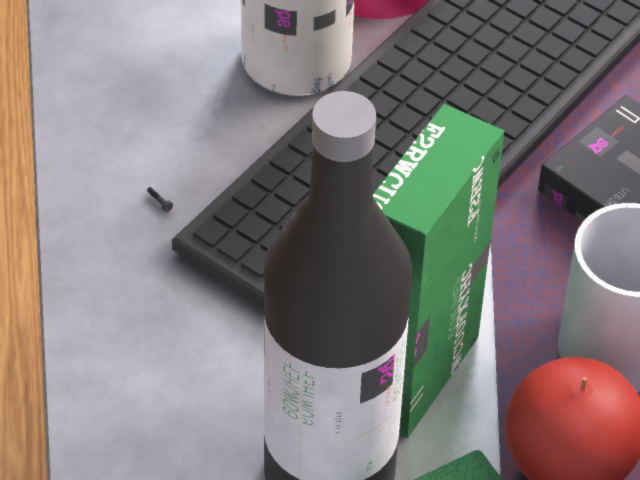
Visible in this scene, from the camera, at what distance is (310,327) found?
3.617 ft

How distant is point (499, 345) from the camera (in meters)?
1.322

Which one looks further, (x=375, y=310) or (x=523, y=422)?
(x=523, y=422)

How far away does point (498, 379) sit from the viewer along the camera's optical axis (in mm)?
1305

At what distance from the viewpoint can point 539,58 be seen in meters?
1.452

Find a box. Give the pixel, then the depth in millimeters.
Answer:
(443, 246), 1173 millimeters

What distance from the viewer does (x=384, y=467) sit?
122.1cm

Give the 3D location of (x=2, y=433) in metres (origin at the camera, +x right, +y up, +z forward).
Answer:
(-0.300, -0.183, 2.067)

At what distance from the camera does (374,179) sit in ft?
4.533

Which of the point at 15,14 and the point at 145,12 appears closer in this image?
the point at 145,12

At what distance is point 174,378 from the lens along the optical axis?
1.303 m

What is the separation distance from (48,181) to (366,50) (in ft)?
0.781

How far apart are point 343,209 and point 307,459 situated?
189 mm

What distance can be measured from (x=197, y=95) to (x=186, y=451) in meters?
0.283

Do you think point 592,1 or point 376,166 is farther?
point 592,1

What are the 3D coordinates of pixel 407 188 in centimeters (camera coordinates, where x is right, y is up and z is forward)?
(4.6, 2.7, 115.4)

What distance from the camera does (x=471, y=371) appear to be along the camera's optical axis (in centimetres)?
131.1

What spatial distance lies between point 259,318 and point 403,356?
19.1 cm
